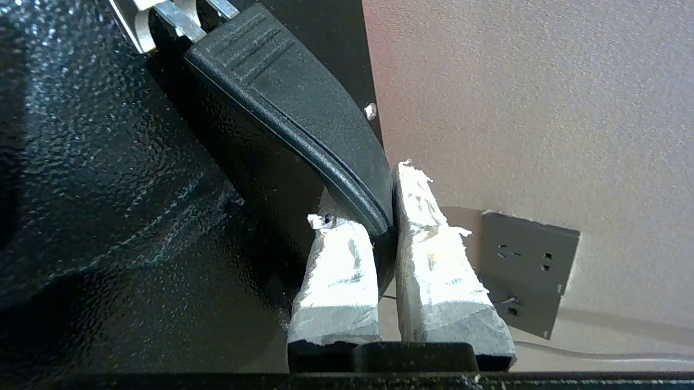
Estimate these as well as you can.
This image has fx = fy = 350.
What depth would a depth sensor at the camera report for the wall socket near column 528, row 265 (cm)? Roughly is fine. Digits only.
38
What depth would a depth sensor at the camera report for point column 462, row 42 (cm)? Roughly is fine. Digits only.
29
What depth would a depth sensor at the camera report for point column 566, row 121 (cm)? Roughly is fine. Digits only.
29
